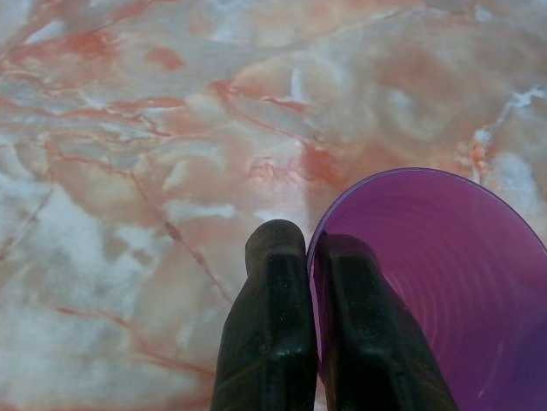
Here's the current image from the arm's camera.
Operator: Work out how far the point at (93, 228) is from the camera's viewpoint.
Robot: Approximately 183mm.
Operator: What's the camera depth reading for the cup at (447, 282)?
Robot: Maybe 130mm.
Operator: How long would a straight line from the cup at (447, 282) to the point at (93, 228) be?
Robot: They're about 168mm apart.
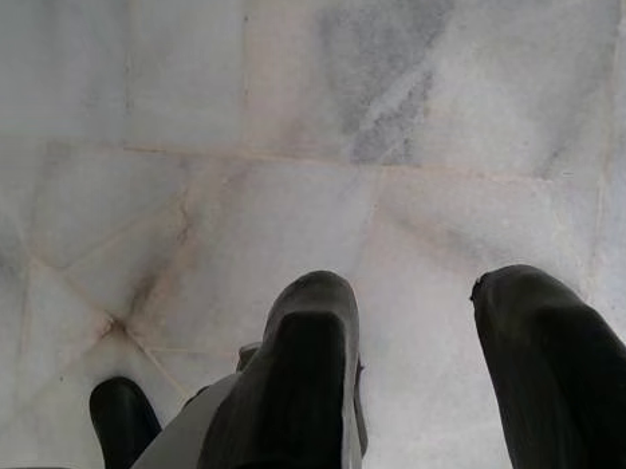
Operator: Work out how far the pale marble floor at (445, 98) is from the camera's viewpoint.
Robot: Approximately 644mm.
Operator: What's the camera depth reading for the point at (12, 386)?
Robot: Maybe 696mm.
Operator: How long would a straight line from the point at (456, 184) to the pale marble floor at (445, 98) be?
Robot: They're about 104mm apart.
